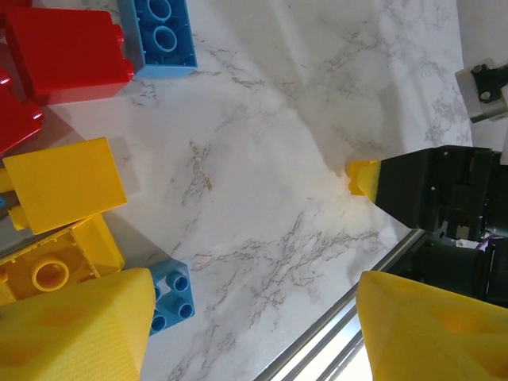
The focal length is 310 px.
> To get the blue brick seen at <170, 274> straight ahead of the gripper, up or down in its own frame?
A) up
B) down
B) down
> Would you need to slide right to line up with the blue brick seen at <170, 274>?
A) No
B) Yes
A) No
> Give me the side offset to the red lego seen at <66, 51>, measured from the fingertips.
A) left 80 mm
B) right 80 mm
A) left 80 mm
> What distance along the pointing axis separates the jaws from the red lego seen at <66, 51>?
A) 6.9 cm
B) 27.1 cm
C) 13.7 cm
A) 6.9 cm
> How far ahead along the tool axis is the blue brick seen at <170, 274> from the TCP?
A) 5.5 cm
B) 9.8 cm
A) 5.5 cm
